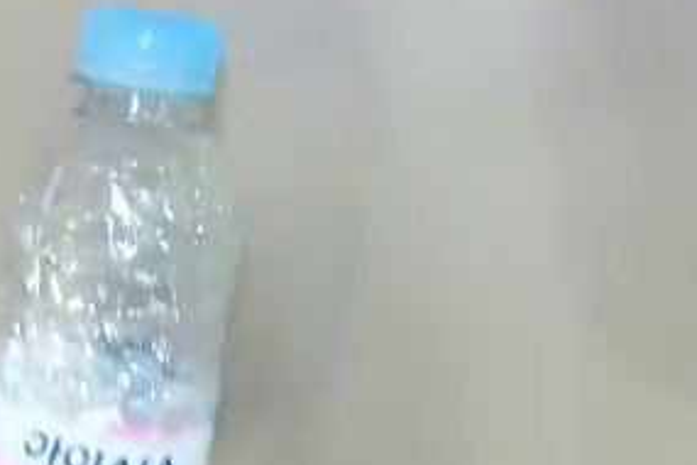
Cropping in from just one edge, from which edge, bottom or top, would the bottle at 99,395 survive longer than the blue cap at 130,47?
Options: bottom | top
=> top
Does the blue cap at 130,47 appear somewhere other than right of the photo's centre?
Options: no | yes
=> yes
If you convert top-origin pixel y to y-up coordinates using y' = height - y, which has the smaller y', the bottle at 99,395 or the blue cap at 130,47?
Options: the blue cap | the bottle
=> the bottle
Imagine arms parked at each side of the frame. Which arm, left or right, would need to stretch less to reach the bottle at 99,395?
Options: right | left
=> left
